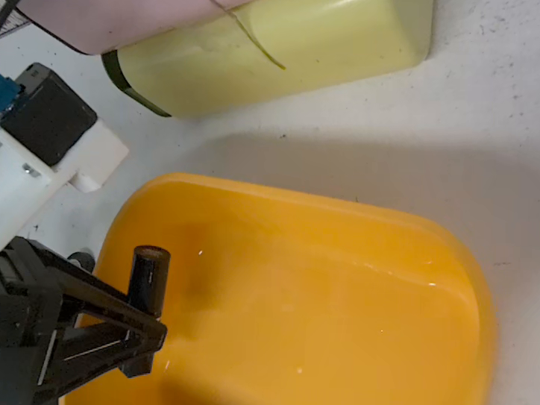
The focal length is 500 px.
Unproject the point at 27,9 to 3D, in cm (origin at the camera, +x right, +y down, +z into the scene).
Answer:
(-12.7, -9.4, 32.0)

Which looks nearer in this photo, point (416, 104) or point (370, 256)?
point (370, 256)

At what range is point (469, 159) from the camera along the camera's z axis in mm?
275

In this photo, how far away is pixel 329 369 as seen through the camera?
281mm

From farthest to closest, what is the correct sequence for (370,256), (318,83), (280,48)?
(318,83) > (280,48) > (370,256)

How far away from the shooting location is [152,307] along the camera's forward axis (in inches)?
12.18

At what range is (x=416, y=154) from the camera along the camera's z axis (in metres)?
0.296

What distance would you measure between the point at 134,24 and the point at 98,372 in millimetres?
180

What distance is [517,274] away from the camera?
0.782 feet

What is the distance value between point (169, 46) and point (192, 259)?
128 millimetres

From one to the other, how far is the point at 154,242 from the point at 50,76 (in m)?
0.120

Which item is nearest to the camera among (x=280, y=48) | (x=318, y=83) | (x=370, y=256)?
(x=370, y=256)

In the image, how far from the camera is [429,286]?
0.850 ft

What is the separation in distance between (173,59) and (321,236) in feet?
0.466

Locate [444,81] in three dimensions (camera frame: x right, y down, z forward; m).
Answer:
(0.107, -0.067, 0.301)

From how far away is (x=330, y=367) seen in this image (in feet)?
0.920

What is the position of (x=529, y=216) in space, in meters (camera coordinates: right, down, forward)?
(0.136, 0.006, 0.244)

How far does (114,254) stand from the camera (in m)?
0.329

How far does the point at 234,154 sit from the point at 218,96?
42 millimetres

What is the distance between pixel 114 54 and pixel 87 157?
0.128 meters

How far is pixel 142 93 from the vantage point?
0.375m

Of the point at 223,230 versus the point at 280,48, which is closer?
the point at 280,48
